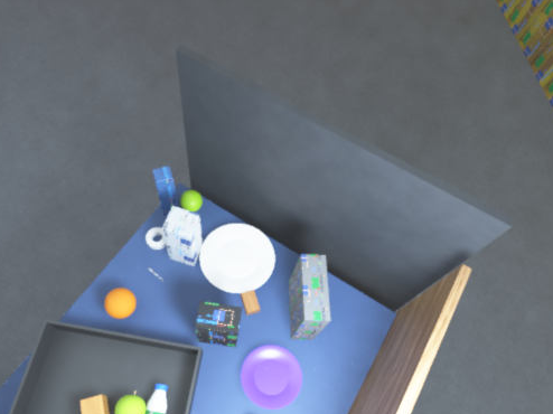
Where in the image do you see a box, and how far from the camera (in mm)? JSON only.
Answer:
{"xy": [183, 235], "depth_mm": 1035}

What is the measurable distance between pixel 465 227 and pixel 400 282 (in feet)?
1.132

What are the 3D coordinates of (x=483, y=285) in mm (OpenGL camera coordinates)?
(1011, -391, -2154)

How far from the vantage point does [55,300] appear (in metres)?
1.849

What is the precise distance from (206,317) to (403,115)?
6.800ft

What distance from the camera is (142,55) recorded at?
265.2 cm

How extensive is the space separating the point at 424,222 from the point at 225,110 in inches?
20.82

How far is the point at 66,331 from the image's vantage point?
3.498 feet

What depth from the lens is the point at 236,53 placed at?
2752 mm

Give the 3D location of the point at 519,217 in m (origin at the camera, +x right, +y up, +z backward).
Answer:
(1.297, -0.061, -2.381)

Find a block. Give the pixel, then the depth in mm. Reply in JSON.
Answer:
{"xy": [250, 302], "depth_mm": 1143}

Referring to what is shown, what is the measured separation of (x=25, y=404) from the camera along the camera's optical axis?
3.123 feet

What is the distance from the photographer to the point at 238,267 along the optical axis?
1.214 meters

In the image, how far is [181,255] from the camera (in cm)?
115.6

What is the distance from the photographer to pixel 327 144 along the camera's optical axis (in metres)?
0.939

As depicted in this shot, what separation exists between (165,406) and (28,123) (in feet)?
6.477
